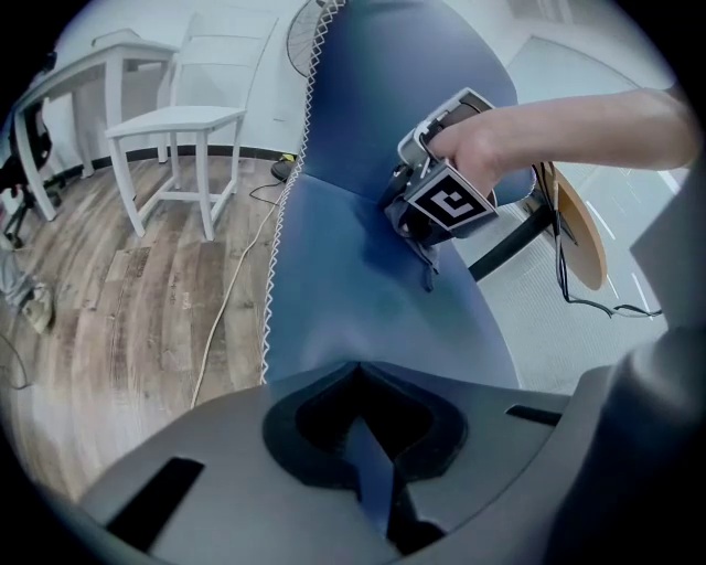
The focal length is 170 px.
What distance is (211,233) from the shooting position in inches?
19.70

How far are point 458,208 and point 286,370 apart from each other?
0.169 metres

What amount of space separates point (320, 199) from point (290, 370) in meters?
0.194

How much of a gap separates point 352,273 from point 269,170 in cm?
127.9

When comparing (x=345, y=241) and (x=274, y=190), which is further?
(x=274, y=190)

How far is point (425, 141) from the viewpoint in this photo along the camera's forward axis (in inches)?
4.99

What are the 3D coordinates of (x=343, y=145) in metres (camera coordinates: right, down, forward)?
(-0.014, -0.181, 0.186)

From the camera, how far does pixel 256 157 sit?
0.998m

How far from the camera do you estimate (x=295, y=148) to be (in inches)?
42.17

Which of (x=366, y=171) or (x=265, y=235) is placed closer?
(x=366, y=171)

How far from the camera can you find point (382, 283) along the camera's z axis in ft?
0.555

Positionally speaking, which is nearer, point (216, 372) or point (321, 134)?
point (321, 134)

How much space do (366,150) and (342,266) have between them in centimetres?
17.4

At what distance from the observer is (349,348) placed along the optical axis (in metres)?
0.115

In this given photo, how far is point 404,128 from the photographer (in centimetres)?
17.2

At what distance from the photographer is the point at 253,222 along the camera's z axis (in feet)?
2.182

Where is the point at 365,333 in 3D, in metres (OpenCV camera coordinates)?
(0.009, 0.043, 0.128)

